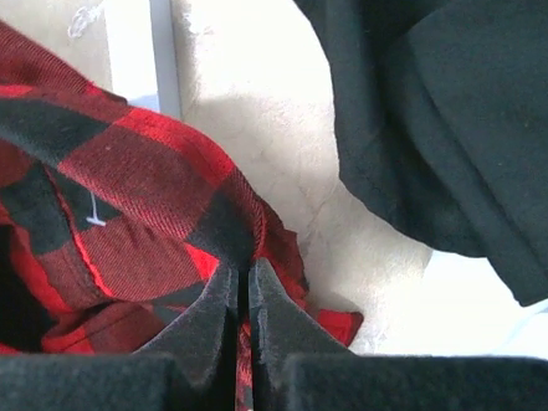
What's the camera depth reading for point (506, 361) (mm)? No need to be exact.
35
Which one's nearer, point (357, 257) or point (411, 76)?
point (411, 76)
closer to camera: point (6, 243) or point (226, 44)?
point (6, 243)
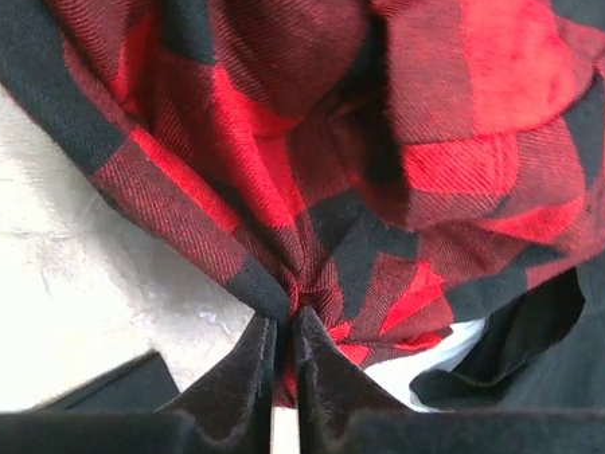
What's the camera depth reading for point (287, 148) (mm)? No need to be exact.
145
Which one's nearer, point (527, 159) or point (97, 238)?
point (527, 159)
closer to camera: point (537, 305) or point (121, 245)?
point (121, 245)
